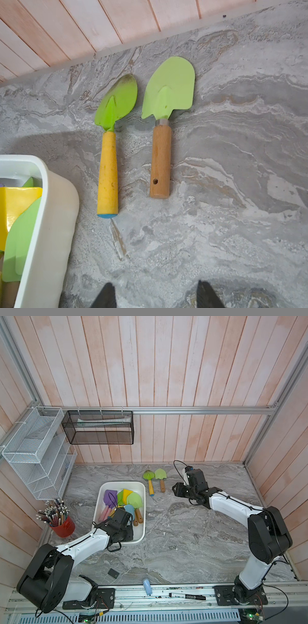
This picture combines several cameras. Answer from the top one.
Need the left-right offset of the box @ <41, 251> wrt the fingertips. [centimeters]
12.2cm left

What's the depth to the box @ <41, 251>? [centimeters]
approx. 21.2cm

